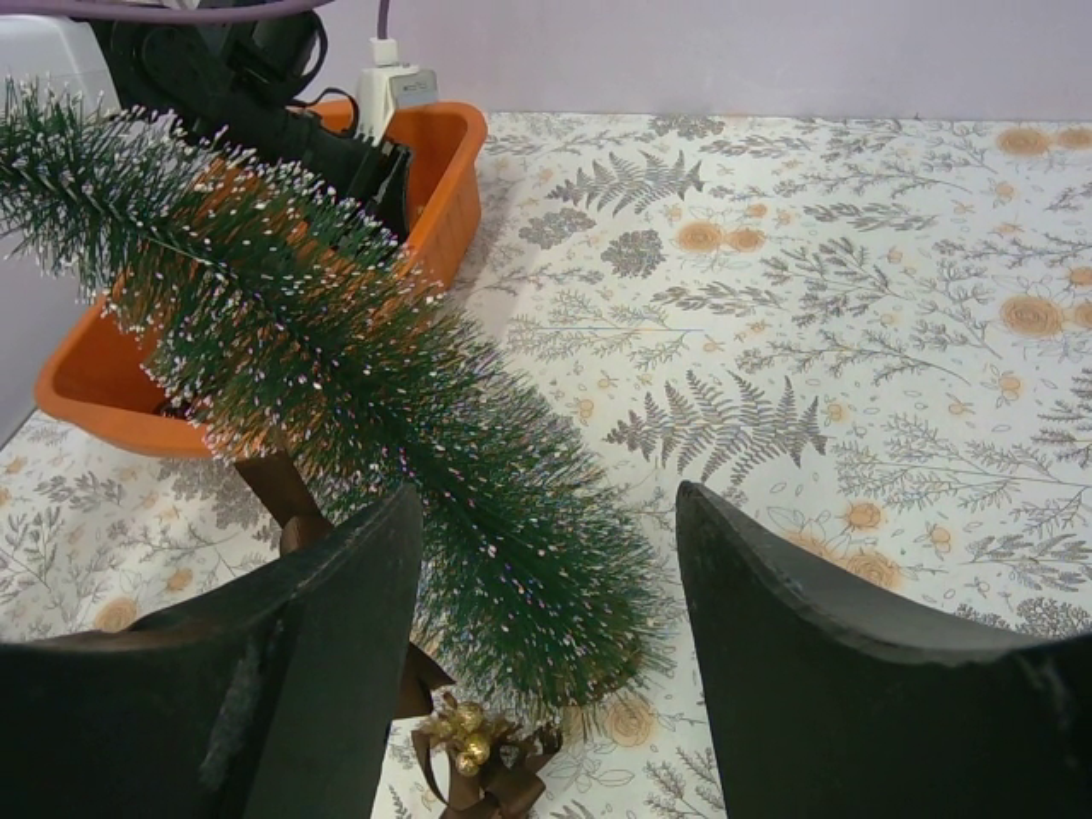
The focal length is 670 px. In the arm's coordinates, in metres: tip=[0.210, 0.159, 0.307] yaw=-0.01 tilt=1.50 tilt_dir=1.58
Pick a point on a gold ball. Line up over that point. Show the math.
Gold ball: at (475, 749)
Where the gripper would land: (679, 744)
Offset right in the image ≈ -0.090 m
Offset up in the image ≈ -0.013 m
Image right, in the arm's axes = (cos(yaw), sin(yaw)) = (cos(-0.01), sin(-0.01)) = (1.000, -0.010)
Image up, in the arm's axes = (-sin(yaw), cos(yaw)) = (0.010, 1.000)
Move = offset right · image right + offset up · image up = -0.090 · (1.000, -0.010) + (-0.013) · (0.010, 1.000) = (-0.090, -0.012) m
Goal = tip + move = (0.210, 0.159) + (-0.090, -0.012) = (0.120, 0.147) m
Distance to move = √((-0.090)² + (-0.012)²) = 0.091 m
Lined up already (within 0.02 m)? 0.091 ≥ 0.02, so no
